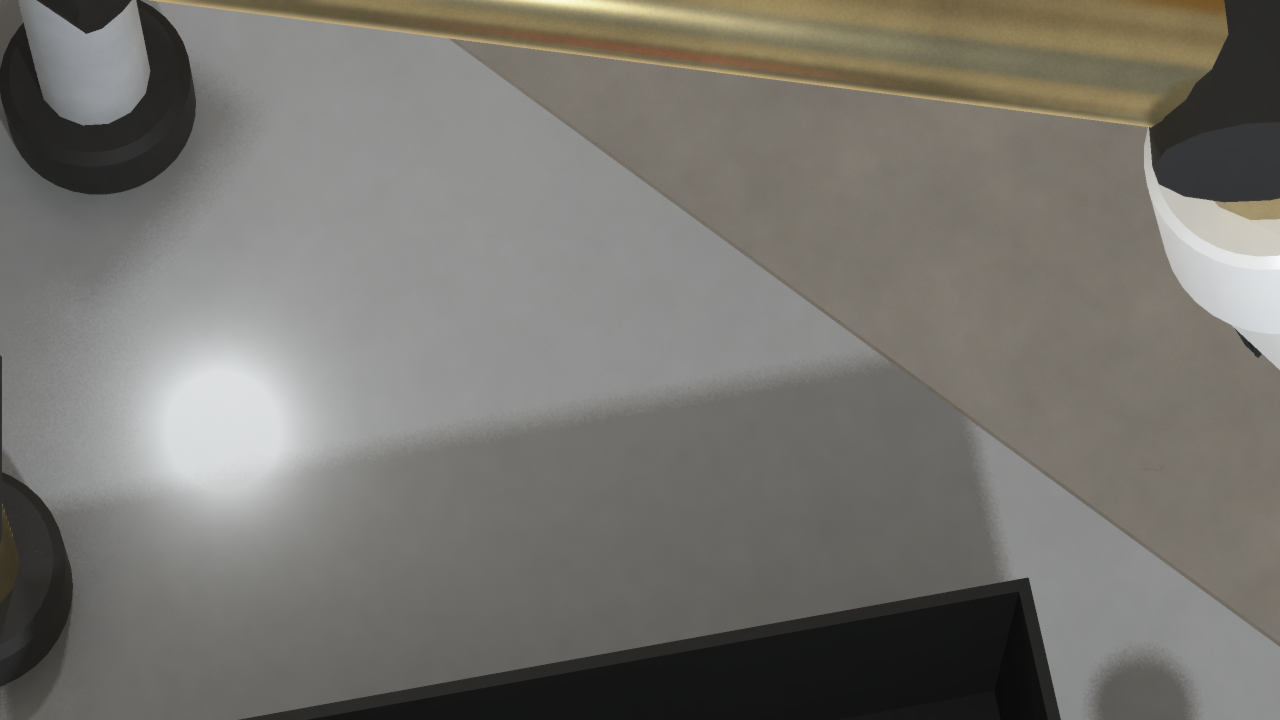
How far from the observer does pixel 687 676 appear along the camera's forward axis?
1.772 m

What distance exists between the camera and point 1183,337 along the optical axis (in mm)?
2613

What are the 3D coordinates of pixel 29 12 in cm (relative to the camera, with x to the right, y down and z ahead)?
(-21.3, -12.1, 182.1)

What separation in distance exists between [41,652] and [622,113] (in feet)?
2.800

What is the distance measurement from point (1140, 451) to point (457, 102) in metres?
0.736

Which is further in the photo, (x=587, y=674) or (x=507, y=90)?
(x=507, y=90)

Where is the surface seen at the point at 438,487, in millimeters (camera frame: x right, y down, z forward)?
(-73, 46, 1890)

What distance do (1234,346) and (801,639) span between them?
2.934ft

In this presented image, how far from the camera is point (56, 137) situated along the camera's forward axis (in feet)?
6.230

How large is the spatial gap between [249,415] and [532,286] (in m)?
0.114

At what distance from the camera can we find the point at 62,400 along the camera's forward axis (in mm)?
1901

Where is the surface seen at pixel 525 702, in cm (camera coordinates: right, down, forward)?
(-3.9, 11.6, 176.4)

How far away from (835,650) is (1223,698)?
169 mm

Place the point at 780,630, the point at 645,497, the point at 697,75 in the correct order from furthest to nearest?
the point at 697,75 → the point at 645,497 → the point at 780,630

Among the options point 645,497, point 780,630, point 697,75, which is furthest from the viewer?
point 697,75

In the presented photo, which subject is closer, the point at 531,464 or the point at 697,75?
the point at 531,464

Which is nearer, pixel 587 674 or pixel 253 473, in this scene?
pixel 587 674

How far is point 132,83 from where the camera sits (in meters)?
1.885

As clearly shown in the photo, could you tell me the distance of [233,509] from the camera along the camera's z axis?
74.29 inches

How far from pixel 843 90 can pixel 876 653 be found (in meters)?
0.901

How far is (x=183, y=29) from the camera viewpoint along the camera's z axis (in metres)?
1.952

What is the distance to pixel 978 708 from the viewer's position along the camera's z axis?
1.860m

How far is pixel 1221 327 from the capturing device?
2615 millimetres
